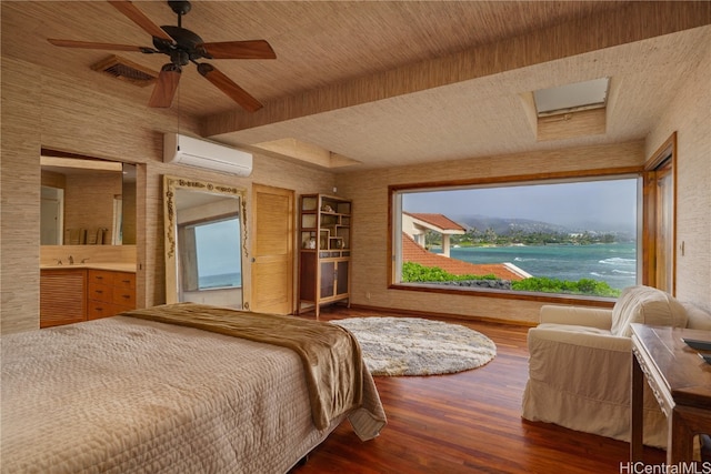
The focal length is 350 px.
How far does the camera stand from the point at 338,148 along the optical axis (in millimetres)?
4547

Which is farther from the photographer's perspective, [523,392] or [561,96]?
[561,96]

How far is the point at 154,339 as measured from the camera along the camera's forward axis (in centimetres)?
189

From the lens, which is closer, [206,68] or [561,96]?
[206,68]

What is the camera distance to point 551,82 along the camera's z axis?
2539 mm

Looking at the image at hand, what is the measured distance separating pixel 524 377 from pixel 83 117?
4.49 m

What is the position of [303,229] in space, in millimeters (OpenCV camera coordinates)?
(-831, -125, 5598)

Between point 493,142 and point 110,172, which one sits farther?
point 110,172

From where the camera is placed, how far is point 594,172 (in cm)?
441

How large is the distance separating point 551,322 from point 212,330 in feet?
8.88

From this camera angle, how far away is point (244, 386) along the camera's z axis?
1399mm

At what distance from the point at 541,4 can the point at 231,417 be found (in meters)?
2.64

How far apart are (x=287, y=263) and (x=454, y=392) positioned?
3399 millimetres

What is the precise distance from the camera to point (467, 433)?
84.4 inches

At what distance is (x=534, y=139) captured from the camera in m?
4.16

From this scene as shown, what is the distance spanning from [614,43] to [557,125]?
2233 mm

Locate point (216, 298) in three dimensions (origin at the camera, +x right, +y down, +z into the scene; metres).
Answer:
(-1.70, 0.75, 4.25)

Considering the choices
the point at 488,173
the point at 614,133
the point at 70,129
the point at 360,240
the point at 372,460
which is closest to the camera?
the point at 372,460

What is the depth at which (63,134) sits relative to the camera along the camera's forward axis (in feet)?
9.70

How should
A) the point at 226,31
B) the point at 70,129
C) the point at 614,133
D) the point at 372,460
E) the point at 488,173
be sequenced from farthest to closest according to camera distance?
the point at 488,173 > the point at 614,133 > the point at 70,129 > the point at 226,31 > the point at 372,460

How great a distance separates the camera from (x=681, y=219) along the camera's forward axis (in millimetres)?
2590

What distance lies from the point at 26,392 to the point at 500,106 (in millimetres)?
3533

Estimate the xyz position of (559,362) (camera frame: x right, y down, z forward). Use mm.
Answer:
(1331, 820, 2271)
